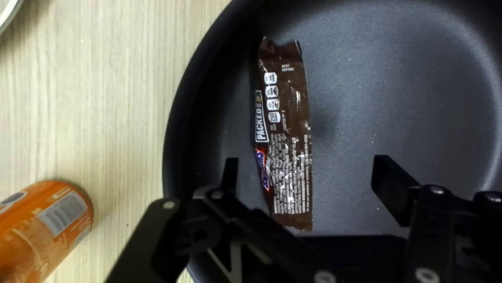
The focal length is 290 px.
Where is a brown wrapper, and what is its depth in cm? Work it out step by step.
Pixel: (283, 138)
Edges: (254, 134), (310, 133)
Size in pixels = √((310 − 254)² + (134 − 133)²) = 56 px
Real size ≈ 3.8 cm
Distance from the camera = focal length × real size ÷ size in pixels = 290 × 3.8 ÷ 56 = 19.7 cm
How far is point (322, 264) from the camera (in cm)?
7.3
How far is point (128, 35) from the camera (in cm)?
19.9
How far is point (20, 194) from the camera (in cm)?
19.0
